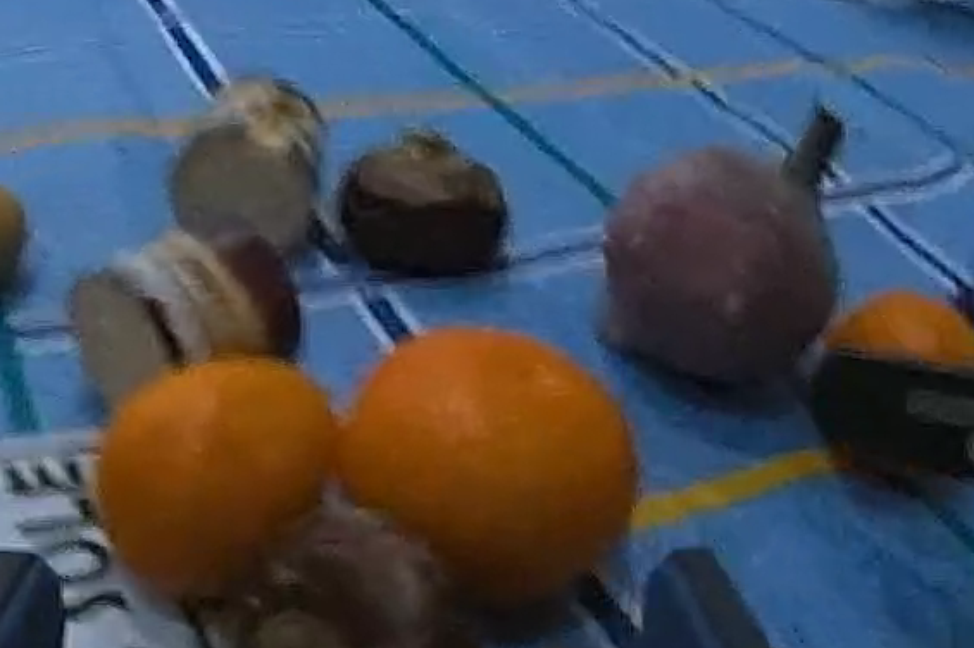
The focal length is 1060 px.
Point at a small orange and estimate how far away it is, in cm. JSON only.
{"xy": [214, 454], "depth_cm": 15.1}
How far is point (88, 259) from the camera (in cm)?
23.3
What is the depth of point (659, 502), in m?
0.185
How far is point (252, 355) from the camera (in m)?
0.181
